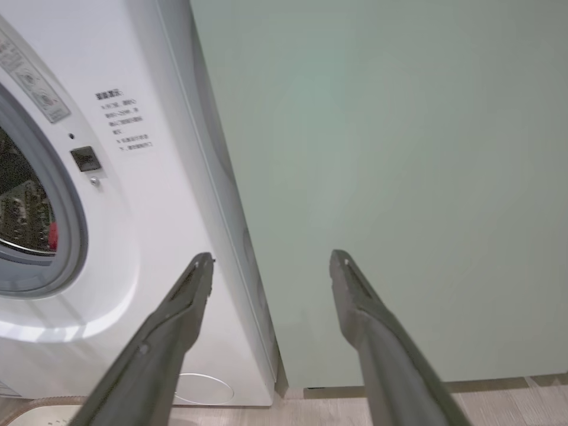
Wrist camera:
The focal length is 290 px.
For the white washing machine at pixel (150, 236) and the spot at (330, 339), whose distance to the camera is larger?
spot at (330, 339)
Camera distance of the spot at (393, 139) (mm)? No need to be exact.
233
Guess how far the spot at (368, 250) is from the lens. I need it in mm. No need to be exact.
295
